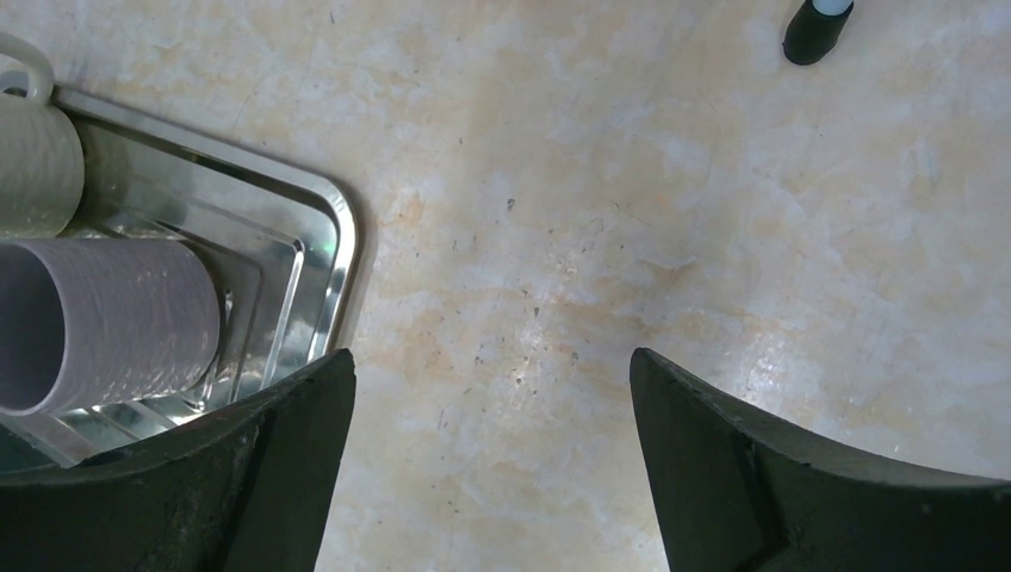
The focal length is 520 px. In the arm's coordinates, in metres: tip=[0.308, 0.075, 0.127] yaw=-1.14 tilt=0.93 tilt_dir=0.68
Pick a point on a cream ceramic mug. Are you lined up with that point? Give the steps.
Cream ceramic mug: at (39, 142)
Going straight down, the gripper lands at: (568, 335)
Offset right in the image ≈ -0.353 m
Offset up in the image ≈ 0.120 m
Image right, in the arm's axes = (cos(yaw), sin(yaw)) = (cos(-1.14), sin(-1.14)) = (0.418, -0.909)
Image up, in the arm's axes = (-sin(yaw), cos(yaw)) = (0.909, 0.418)
Move = offset right × image right + offset up × image up = -0.353 × (0.418, -0.909) + 0.120 × (0.909, 0.418) = (-0.038, 0.371) m
Target = tip + move = (0.308, 0.075) + (-0.038, 0.371) = (0.270, 0.446) m
Distance to move = √((-0.038)² + 0.371²) = 0.373 m
Lined up (within 0.02 m)? 0.373 ≥ 0.02, so no
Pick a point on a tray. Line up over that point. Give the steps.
Tray: at (177, 185)
Going straight down, the gripper lands at: (568, 335)
Offset right in the image ≈ -0.261 m
Offset up in the image ≈ 0.091 m
Image right, in the arm's axes = (cos(yaw), sin(yaw)) = (cos(-1.14), sin(-1.14)) = (0.418, -0.909)
Image up, in the arm's axes = (-sin(yaw), cos(yaw)) = (0.909, 0.418)
Move = offset right × image right + offset up × image up = -0.261 × (0.418, -0.909) + 0.091 × (0.909, 0.418) = (-0.026, 0.275) m
Target = tip + move = (0.308, 0.075) + (-0.026, 0.275) = (0.282, 0.350) m
Distance to move = √((-0.026)² + 0.275²) = 0.276 m
Lined up already (within 0.02 m)? 0.276 ≥ 0.02, so no
